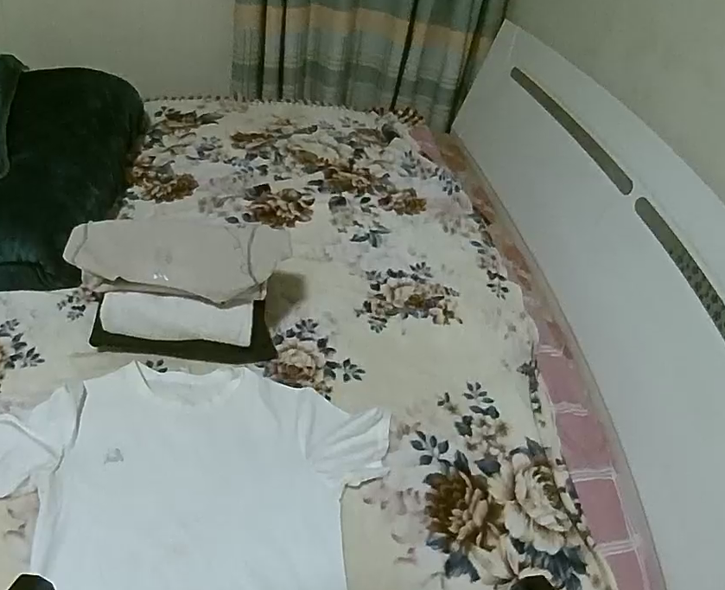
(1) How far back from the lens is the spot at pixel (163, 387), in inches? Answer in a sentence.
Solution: From the lens, the spot at pixel (163, 387) is about 32 inches away.
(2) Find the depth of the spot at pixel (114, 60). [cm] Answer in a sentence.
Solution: Looking through the camera, the spot at pixel (114, 60) is about 163 centimeters away.
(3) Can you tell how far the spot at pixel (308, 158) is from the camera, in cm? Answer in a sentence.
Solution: The spot at pixel (308, 158) sits 139 centimeters from the camera.
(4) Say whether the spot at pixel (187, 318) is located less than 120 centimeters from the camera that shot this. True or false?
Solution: True
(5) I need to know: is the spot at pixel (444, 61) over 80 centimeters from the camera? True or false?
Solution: True
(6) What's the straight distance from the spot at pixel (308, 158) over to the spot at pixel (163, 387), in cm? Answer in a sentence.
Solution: The real-world distance between the spot at pixel (308, 158) and the spot at pixel (163, 387) is approximately 79 centimeters.
